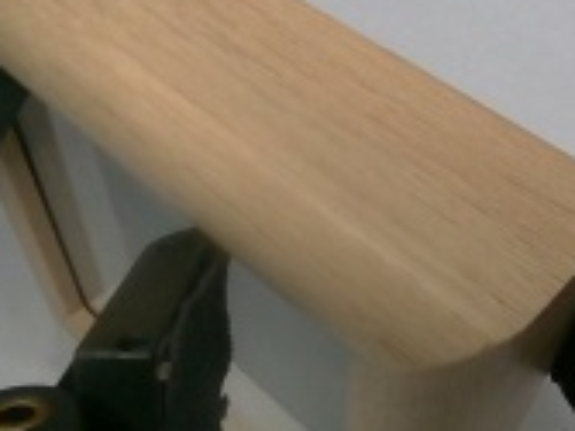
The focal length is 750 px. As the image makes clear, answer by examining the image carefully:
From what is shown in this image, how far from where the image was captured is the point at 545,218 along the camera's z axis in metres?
0.075

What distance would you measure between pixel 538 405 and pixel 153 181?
13.5 cm

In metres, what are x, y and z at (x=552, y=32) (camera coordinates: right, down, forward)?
(0.099, -0.068, 0.278)

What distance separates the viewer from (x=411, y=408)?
7.4cm

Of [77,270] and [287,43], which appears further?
[77,270]

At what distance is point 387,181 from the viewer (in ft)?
0.252

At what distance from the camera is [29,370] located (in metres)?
0.201

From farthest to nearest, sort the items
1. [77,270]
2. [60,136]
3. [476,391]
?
[77,270] > [60,136] > [476,391]

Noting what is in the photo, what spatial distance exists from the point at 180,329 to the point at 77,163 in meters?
0.066

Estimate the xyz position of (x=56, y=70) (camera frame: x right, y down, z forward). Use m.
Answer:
(-0.032, -0.020, 0.106)

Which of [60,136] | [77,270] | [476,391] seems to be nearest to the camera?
[476,391]

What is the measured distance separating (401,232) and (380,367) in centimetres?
1.3

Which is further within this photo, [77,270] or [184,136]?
[77,270]

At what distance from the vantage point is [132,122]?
8.7cm

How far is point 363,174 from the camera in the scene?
0.255 feet

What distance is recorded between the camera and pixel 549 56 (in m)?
0.270

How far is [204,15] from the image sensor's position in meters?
0.096

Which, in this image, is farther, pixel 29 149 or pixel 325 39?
pixel 29 149

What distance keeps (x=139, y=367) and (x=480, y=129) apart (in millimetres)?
44

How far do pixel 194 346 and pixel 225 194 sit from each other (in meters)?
0.016

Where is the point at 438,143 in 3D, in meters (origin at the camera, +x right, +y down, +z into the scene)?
(0.016, -0.008, 0.081)

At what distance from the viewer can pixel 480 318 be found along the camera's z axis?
6.7cm
